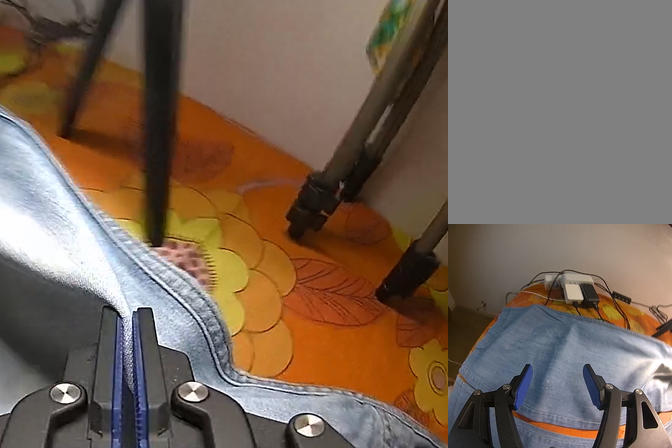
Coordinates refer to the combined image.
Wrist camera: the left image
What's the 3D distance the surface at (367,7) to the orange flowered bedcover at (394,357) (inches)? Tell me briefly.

approx 9.9 in

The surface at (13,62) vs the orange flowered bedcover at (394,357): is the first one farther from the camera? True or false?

True

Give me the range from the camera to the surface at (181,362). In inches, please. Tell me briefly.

Looks like 3.7 in.

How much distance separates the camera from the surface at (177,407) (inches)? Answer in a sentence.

I'd say 3.0 in.

